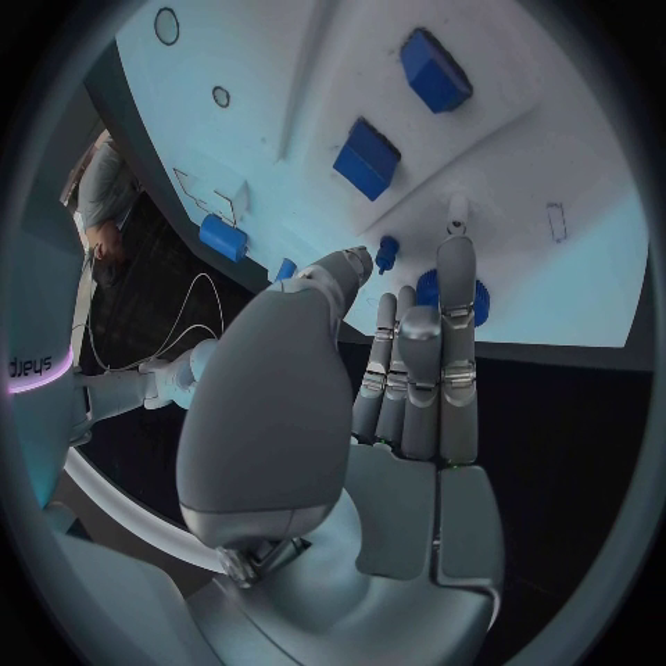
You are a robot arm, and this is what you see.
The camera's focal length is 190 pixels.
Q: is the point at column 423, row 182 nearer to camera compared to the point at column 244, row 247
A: yep
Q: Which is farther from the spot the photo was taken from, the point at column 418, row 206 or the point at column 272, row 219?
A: The point at column 272, row 219 sits farther back.
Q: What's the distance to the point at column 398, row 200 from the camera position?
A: I'd say 86 mm.
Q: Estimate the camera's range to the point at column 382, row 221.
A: The depth is 114 mm.
